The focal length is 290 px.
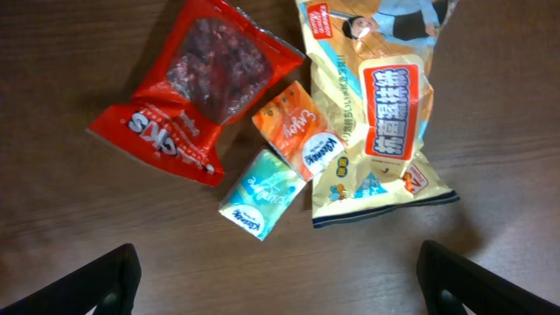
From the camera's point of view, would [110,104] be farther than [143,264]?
No

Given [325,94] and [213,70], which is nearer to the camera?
[213,70]

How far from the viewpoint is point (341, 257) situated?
0.312 m

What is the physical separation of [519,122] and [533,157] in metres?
0.045

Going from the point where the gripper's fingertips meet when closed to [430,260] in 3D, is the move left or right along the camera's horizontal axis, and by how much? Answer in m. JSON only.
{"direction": "right", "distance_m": 0.048}

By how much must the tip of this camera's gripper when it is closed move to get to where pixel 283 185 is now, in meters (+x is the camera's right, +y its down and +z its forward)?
(0.004, -0.009, 0.167)

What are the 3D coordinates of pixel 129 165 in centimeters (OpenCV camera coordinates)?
(-14.5, 0.8, 27.2)

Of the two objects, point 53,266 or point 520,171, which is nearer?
point 53,266

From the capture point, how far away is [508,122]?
302 mm

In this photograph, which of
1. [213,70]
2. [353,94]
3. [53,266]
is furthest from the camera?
[53,266]

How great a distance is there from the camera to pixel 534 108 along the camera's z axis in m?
0.302

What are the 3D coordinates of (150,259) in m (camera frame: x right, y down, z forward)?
(-0.135, 0.105, 0.291)

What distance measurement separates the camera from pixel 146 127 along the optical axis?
0.245m

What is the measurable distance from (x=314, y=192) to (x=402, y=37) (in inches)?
6.22

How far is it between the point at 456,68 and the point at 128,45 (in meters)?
0.317

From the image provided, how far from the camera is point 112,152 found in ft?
0.879

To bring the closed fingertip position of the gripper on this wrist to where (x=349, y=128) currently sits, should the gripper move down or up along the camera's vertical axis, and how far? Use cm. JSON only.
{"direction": "up", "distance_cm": 6.1}

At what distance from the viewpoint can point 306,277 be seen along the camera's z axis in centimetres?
31.2

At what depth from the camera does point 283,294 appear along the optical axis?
0.314 m

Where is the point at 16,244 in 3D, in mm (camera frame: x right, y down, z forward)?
(-259, 85, 276)

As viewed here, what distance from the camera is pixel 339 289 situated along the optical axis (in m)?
0.319

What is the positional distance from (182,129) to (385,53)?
0.579ft

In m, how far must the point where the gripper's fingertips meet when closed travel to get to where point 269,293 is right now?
0.246

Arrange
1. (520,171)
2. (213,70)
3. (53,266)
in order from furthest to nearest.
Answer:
(520,171), (53,266), (213,70)

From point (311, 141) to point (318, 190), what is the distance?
0.066 meters

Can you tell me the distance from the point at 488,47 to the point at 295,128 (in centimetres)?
22.1

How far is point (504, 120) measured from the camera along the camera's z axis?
0.987 feet
